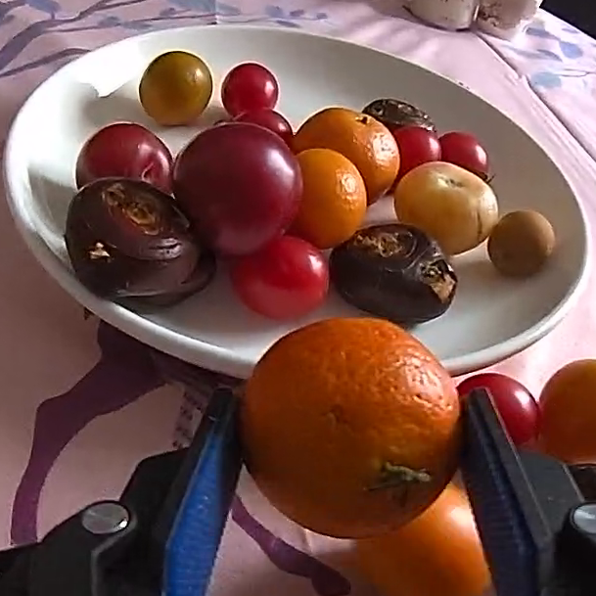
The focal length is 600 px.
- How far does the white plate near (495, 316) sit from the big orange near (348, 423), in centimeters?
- 14.0cm
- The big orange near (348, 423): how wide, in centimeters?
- 4.1cm
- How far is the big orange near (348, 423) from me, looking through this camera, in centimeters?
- 10.1cm
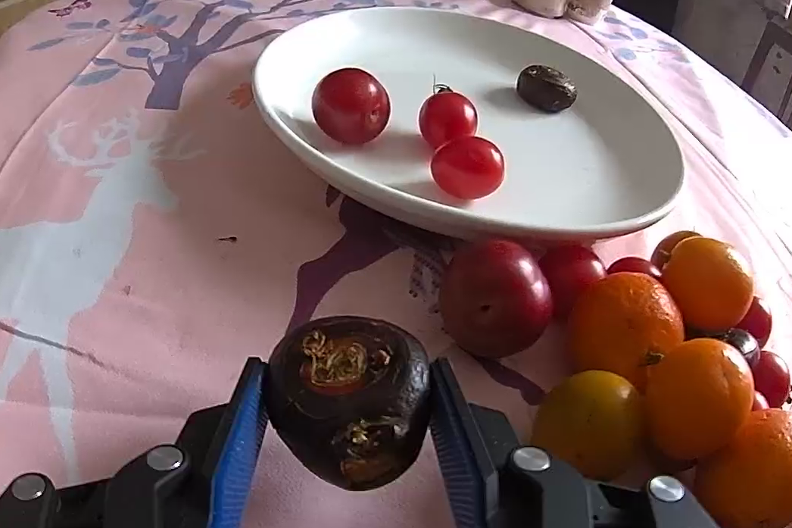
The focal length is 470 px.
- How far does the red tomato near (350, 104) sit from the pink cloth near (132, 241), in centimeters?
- 11.9cm
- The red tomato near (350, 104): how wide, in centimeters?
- 3.9cm
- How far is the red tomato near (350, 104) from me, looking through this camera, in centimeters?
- 21.4cm
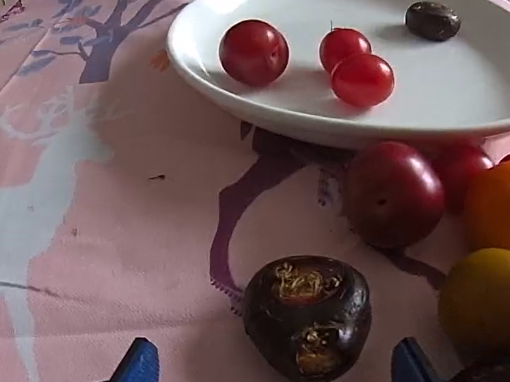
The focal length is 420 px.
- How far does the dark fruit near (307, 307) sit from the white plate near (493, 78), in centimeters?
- 21.7cm
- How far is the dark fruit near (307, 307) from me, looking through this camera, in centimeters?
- 12.7cm
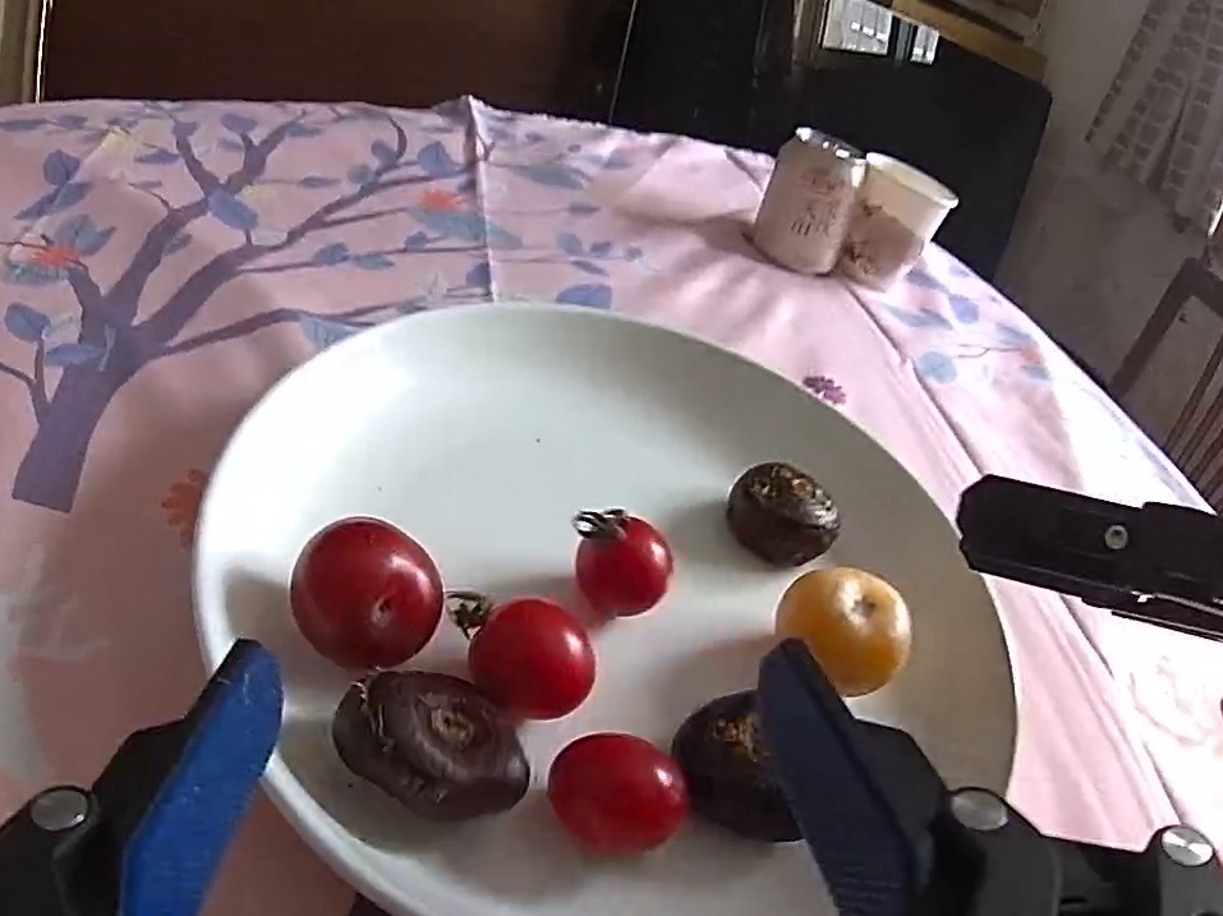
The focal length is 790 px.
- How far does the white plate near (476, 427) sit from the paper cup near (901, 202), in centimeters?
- 37.3cm
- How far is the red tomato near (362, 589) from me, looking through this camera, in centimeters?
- 18.3cm
